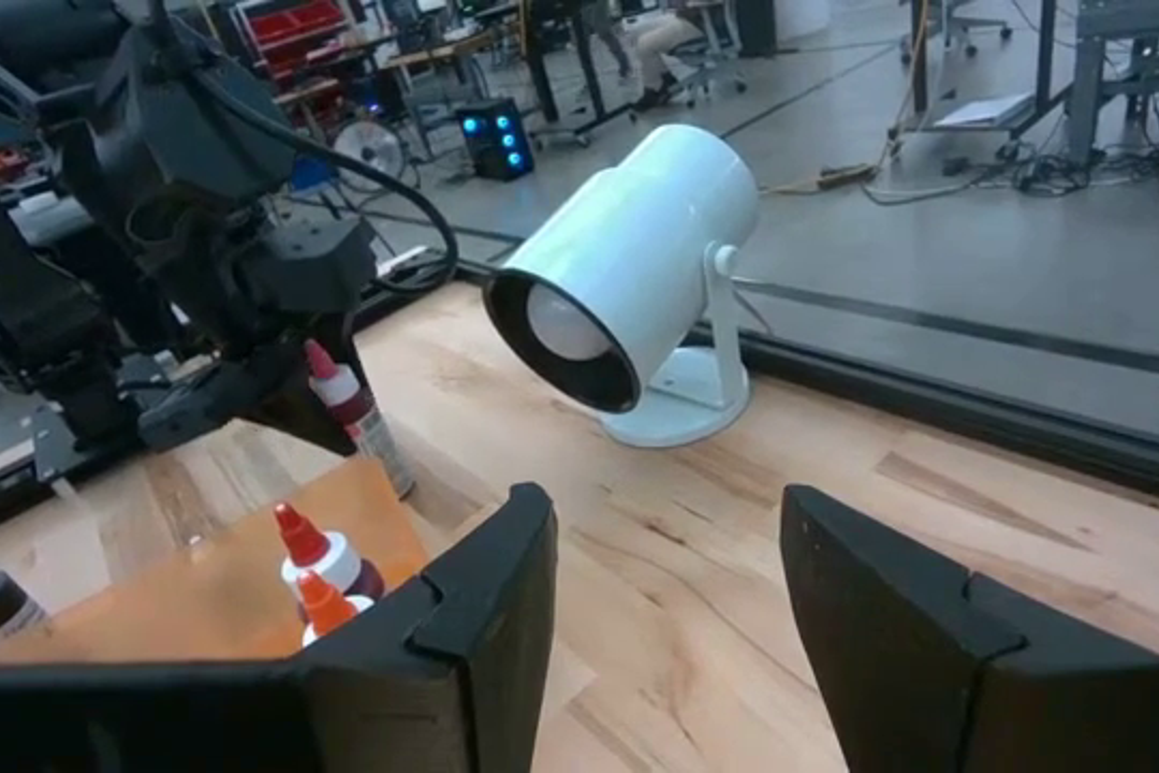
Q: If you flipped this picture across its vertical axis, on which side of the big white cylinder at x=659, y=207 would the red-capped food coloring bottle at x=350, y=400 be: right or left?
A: Right.
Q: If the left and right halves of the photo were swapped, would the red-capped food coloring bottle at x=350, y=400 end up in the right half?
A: Yes.
